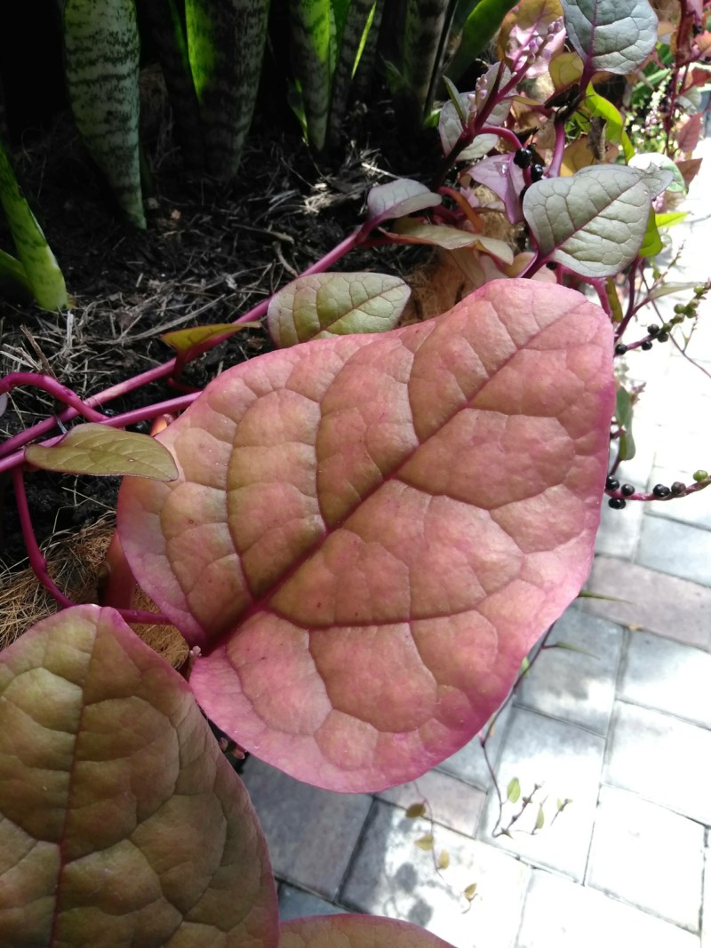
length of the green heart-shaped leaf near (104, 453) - 2 inches
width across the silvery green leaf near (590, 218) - 2 inches
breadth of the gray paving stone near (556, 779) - 4 inches
